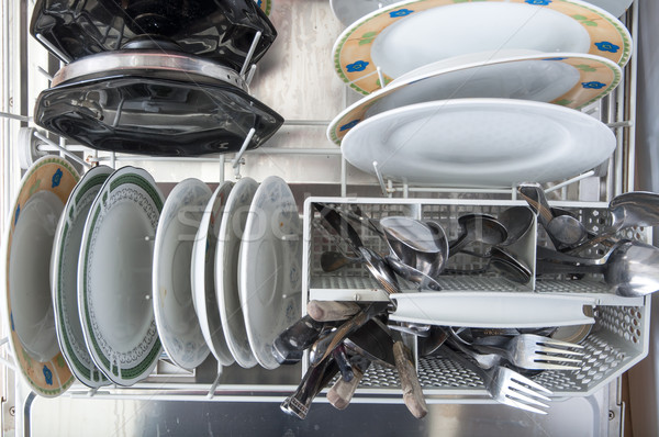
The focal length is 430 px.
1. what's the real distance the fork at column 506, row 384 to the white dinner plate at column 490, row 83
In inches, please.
Approx. 9.5 in.
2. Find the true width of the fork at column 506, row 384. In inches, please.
Approx. 1.1 in.
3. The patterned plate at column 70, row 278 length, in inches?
Approx. 6.8 in.
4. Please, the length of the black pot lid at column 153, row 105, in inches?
Approx. 8.0 in.
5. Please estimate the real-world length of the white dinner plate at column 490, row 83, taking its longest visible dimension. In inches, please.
Approx. 8.9 in.
